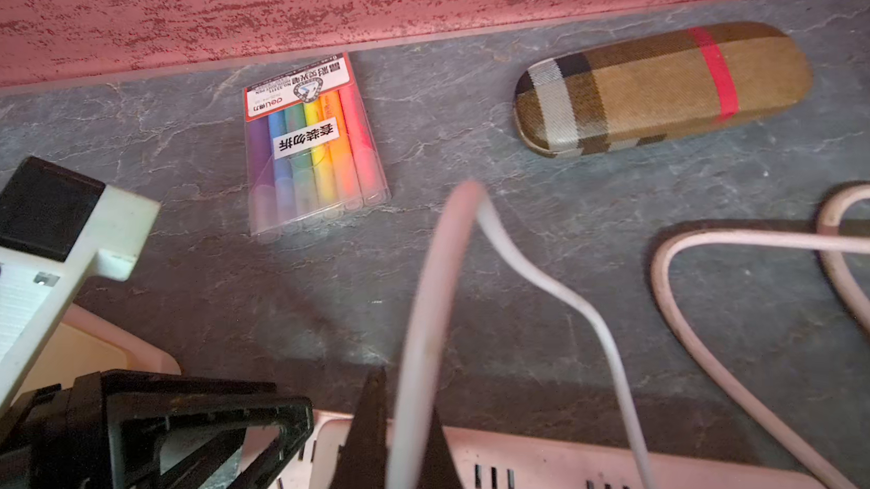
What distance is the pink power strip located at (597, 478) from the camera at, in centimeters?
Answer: 13.8 centimeters
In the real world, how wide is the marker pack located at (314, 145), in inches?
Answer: 3.8 inches
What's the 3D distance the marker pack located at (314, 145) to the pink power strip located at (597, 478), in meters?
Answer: 0.228 meters
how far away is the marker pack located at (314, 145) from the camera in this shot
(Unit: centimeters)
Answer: 26.0 centimeters
